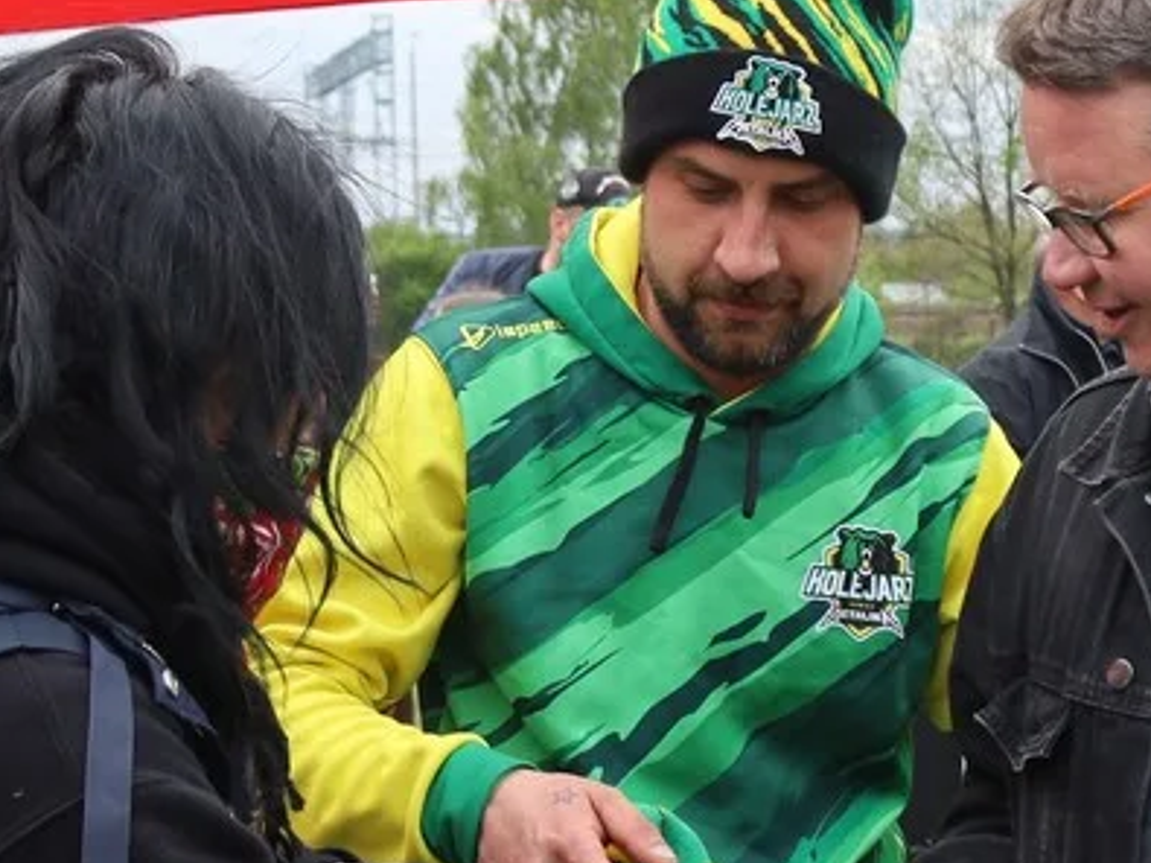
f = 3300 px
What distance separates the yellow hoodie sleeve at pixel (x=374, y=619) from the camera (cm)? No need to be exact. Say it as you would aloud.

Two hundred twenty-six centimetres.

